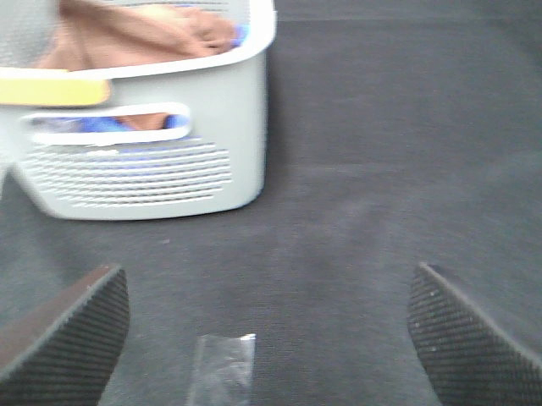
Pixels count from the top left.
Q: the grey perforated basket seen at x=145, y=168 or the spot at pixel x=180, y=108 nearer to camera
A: the spot at pixel x=180, y=108
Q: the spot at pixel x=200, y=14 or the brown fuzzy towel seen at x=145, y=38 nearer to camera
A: the brown fuzzy towel seen at x=145, y=38
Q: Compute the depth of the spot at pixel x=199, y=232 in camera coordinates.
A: 43.5 cm
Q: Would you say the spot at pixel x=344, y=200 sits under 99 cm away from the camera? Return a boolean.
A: true
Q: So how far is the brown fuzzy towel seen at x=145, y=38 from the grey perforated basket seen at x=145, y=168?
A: 15.3 cm
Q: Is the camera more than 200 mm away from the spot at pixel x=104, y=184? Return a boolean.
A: true
